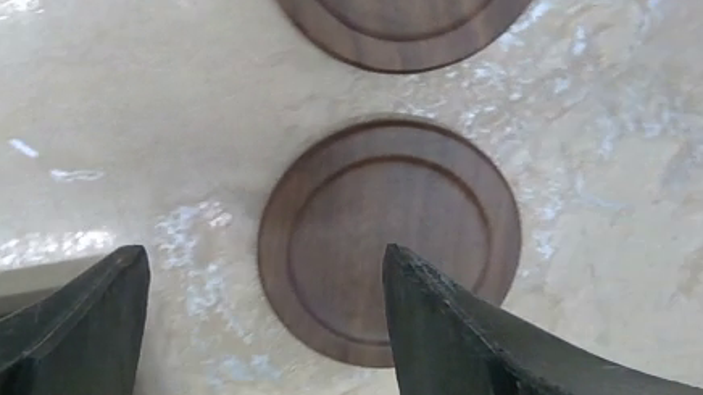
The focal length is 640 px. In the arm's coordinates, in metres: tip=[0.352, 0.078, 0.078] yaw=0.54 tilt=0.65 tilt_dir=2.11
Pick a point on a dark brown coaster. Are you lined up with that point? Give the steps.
Dark brown coaster: at (392, 181)
Spot straight below the gripper: (266, 192)
Offset right in the image ≈ 0.042 m
Offset up in the image ≈ 0.005 m
Image right, in the arm's axes = (cos(yaw), sin(yaw)) = (cos(0.54), sin(0.54)) = (0.858, 0.514)
Image up, in the arm's axes = (-sin(yaw), cos(yaw)) = (-0.514, 0.858)
Move = offset right × image right + offset up × image up = 0.042 × (0.858, 0.514) + 0.005 × (-0.514, 0.858) = (0.033, 0.026) m
New position = tip + move = (0.352, 0.078) + (0.033, 0.026) = (0.385, 0.104) m
Length of the move = √(0.033² + 0.026²) = 0.042 m
Lined up (within 0.02 m)? 0.042 ≥ 0.02, so no
